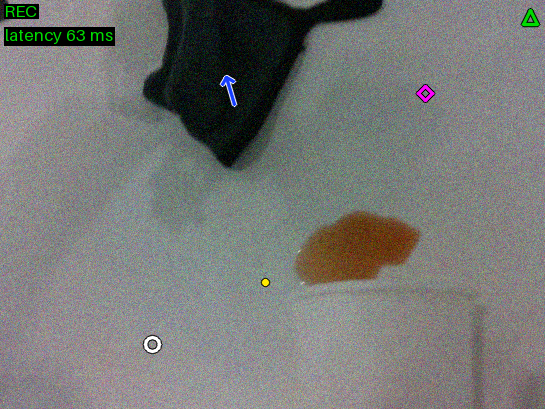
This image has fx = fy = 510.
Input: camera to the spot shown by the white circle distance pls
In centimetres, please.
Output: Approx. 25.5 centimetres.
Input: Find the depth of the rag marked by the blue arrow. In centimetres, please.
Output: Approx. 27.9 centimetres.
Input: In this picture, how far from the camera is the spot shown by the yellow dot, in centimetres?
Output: Approx. 25.5 centimetres.
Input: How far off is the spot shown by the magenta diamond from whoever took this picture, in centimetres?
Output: Approx. 27.7 centimetres.
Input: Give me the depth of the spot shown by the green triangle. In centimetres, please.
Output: Approx. 28.4 centimetres.
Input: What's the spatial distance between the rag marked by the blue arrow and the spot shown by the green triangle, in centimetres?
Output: Approx. 16.9 centimetres.
